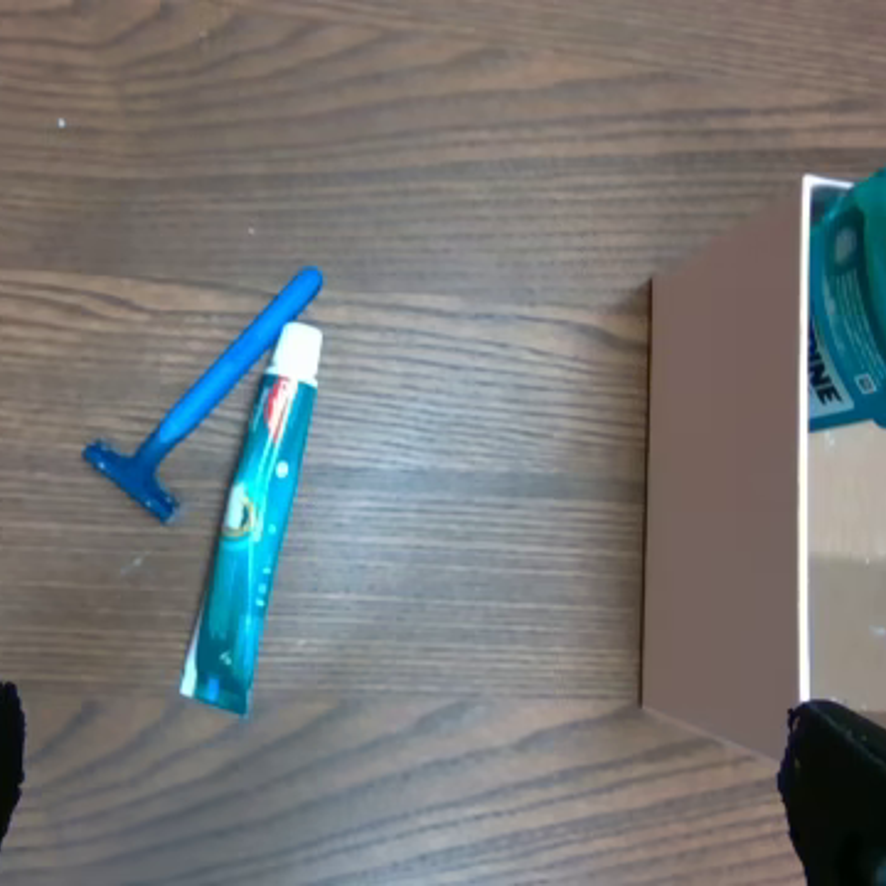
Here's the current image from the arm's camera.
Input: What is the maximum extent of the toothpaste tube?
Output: 5.7 in.
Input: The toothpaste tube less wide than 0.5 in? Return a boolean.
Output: False
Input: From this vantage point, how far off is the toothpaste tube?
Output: 11.2 in.
